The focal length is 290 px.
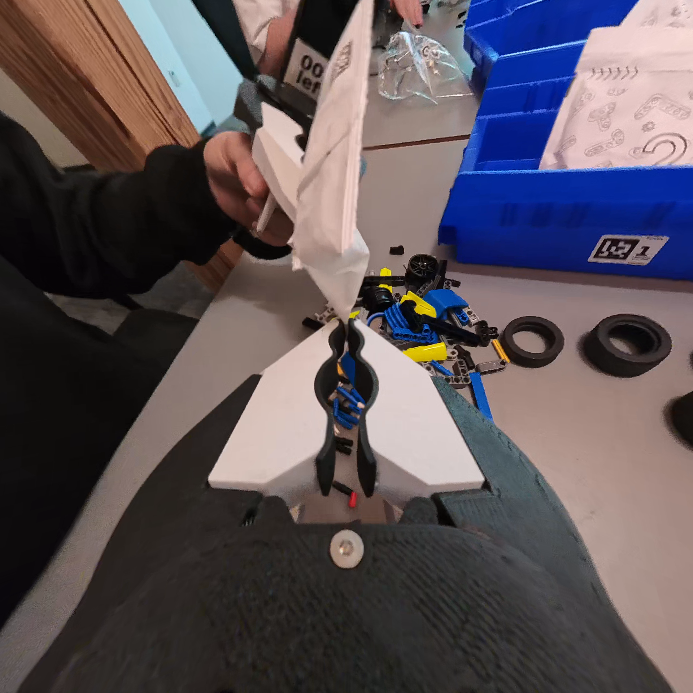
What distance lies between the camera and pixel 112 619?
0.042m

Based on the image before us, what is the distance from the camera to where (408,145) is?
46.5 centimetres

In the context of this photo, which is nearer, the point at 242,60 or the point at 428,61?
the point at 428,61

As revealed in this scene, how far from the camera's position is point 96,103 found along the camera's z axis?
51.3cm

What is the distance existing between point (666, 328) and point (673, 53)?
210 millimetres

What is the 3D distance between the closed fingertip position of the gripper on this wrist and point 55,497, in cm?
30.1

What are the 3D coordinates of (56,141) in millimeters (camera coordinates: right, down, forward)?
(-2502, -1768, 2505)

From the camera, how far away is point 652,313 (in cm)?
23.5

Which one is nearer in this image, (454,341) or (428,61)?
(454,341)

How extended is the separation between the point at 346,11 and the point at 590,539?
0.354 metres

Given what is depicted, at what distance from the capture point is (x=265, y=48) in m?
0.651

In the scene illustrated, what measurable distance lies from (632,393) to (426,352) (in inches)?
5.75

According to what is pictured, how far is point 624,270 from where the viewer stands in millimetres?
251

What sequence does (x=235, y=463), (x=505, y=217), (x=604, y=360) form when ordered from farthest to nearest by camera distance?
(x=505, y=217)
(x=604, y=360)
(x=235, y=463)

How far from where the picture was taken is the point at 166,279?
1.704m

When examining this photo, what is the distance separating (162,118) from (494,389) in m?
0.804

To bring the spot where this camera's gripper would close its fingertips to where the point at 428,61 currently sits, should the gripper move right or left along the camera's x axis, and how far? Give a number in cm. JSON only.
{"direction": "right", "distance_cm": 14.2}

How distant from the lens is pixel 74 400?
0.868 feet

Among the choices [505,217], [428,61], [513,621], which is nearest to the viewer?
[513,621]

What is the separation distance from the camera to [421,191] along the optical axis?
0.392 metres

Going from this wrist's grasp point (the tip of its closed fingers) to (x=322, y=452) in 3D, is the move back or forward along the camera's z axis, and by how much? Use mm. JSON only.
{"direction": "back", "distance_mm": 82}

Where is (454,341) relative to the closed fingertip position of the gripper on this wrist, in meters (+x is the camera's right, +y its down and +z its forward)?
(0.098, 0.010, 0.111)

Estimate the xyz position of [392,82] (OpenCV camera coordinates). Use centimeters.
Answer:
(8.6, -49.5, 54.5)

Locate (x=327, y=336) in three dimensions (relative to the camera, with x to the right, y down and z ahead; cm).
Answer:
(-0.7, -0.4, 11.5)

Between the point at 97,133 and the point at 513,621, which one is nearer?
the point at 513,621

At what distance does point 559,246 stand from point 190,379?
0.382 metres

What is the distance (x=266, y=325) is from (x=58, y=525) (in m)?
0.252
